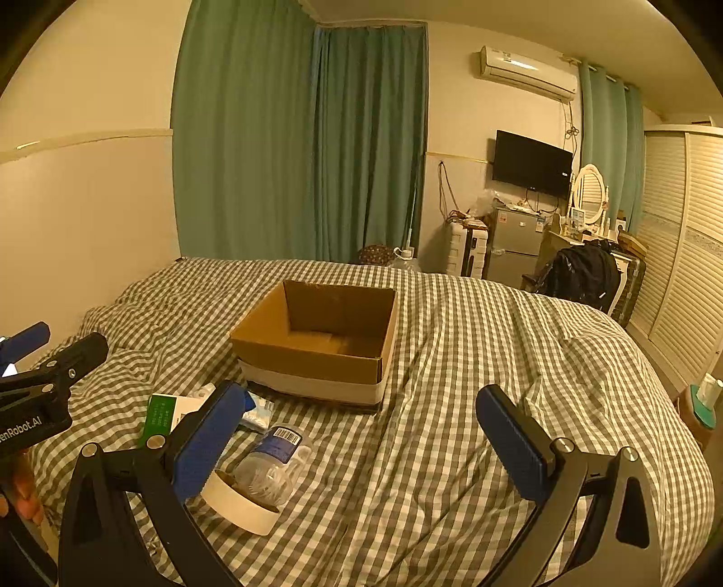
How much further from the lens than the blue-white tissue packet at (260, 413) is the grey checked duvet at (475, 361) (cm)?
Around 10.5 centimeters
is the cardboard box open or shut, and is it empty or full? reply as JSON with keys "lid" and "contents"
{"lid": "open", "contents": "empty"}
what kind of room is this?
It's a bedroom, with the camera looking across a bed.
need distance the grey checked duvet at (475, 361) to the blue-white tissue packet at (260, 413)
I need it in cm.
Around 35.0 centimeters
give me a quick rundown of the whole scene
A brown cardboard box sits on a checked bedspread, with a clear plastic bottle, a roll of tape, a green-and-white carton and a blue-and-white packet in front of it. Black gripper arms with blue pads reach in from the bottom and left. Behind the bed are green curtains, a wall-mounted TV and air conditioner, a small fridge, a suitcase, a mirror and a white louvred wardrobe.
